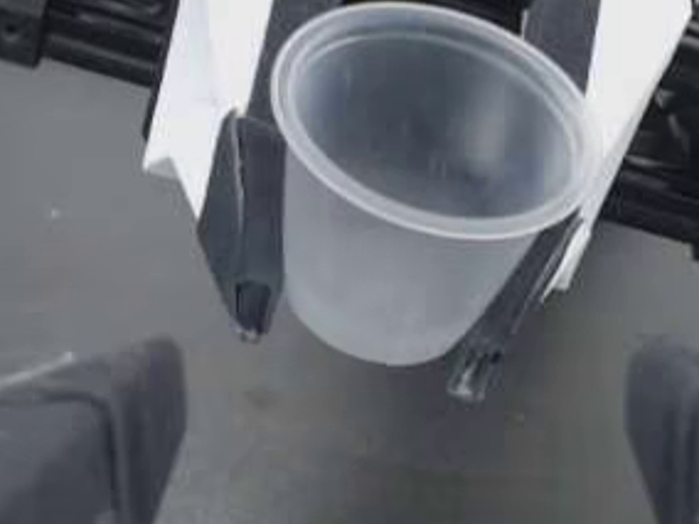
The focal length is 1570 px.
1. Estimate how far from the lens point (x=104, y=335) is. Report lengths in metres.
0.487 metres
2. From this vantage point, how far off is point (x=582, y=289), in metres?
0.541 metres
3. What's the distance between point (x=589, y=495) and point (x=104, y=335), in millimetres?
156 millimetres
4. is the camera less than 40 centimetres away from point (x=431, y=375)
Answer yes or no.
no
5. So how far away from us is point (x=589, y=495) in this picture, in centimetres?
45.2 centimetres
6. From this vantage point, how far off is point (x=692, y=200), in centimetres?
29.7 centimetres
